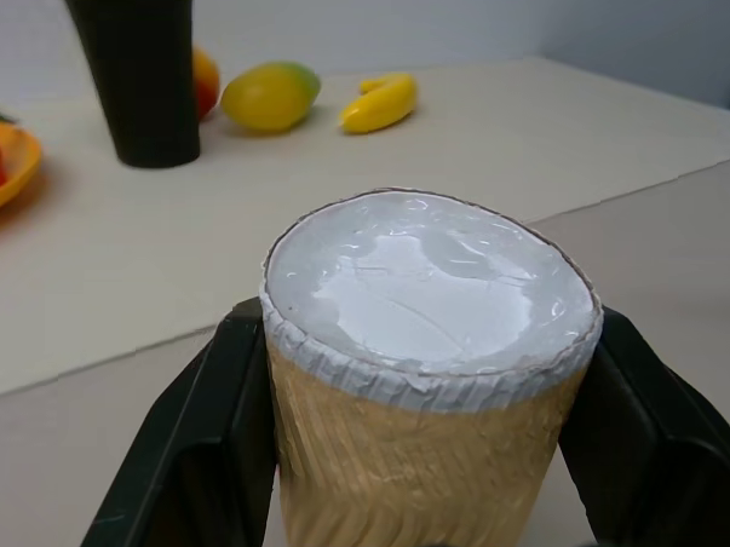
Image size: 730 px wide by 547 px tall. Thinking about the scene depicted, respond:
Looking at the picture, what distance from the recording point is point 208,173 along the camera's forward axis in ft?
1.136

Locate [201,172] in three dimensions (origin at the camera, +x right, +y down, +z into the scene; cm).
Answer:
(-11.8, -7.4, 34.8)

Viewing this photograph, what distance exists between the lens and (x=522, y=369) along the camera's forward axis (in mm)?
60

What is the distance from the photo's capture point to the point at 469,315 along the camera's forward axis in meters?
0.072

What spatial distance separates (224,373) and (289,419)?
11 mm

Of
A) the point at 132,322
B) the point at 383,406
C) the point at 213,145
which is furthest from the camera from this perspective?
the point at 213,145

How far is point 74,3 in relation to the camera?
0.283 m

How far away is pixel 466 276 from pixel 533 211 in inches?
10.38

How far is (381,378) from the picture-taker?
0.189 feet

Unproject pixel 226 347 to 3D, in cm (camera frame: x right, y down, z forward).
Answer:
(-2.1, 1.1, 7.4)

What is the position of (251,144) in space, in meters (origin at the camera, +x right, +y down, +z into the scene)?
(-0.094, -0.108, 0.398)

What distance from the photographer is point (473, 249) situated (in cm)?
8.6

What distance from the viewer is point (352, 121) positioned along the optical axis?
1.378 feet

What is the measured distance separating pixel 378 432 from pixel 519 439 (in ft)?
0.067

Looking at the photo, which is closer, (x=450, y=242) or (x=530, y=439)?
(x=530, y=439)

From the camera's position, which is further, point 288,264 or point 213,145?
point 213,145

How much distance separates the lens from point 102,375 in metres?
0.183

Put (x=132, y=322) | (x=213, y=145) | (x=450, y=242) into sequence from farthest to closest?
(x=213, y=145) → (x=132, y=322) → (x=450, y=242)

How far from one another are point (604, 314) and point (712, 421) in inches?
0.90

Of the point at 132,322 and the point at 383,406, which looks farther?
the point at 132,322

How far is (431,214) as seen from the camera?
9.3cm

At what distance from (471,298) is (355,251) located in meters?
0.022
